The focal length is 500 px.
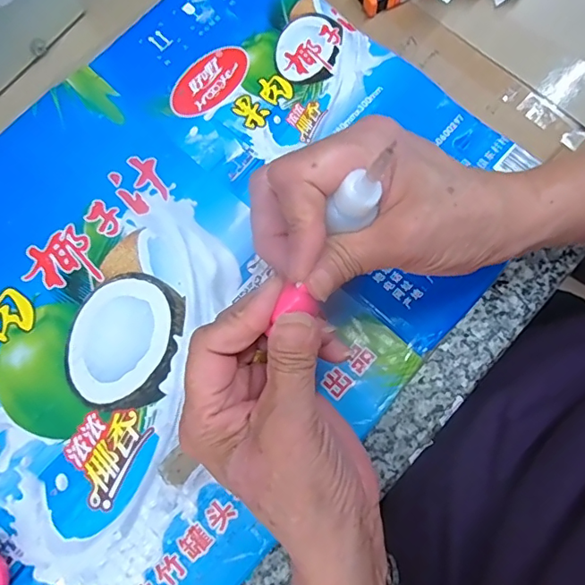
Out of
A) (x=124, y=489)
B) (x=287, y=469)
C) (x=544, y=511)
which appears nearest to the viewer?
(x=287, y=469)

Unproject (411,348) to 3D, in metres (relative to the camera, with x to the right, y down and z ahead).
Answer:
(0.069, 0.032, 0.289)

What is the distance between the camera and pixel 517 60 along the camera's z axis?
329mm

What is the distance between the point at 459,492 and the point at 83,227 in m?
0.280

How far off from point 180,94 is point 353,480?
260 millimetres

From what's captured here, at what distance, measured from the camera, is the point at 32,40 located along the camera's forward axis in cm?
32.9

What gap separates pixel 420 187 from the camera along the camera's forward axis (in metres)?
0.198

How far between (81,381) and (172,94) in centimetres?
19.1

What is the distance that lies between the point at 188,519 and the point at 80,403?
0.294 feet

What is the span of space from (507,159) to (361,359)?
15.6 cm

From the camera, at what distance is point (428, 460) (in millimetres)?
329

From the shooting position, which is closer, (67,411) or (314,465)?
(314,465)

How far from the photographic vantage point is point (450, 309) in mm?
297

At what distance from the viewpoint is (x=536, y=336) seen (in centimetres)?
36.5

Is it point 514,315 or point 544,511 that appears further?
point 514,315

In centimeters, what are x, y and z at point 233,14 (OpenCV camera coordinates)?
(-4.1, -19.1, 34.2)

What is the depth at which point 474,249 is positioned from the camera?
0.696 ft

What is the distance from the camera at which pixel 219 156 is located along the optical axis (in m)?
0.318

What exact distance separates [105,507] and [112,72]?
0.890 ft

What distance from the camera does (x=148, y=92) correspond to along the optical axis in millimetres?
328

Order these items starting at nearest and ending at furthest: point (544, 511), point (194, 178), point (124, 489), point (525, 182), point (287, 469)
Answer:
point (287, 469) < point (525, 182) < point (544, 511) < point (124, 489) < point (194, 178)

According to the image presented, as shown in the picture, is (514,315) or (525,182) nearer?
(525,182)

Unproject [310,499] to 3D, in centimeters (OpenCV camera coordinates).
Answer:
(0.7, 8.3, 19.9)
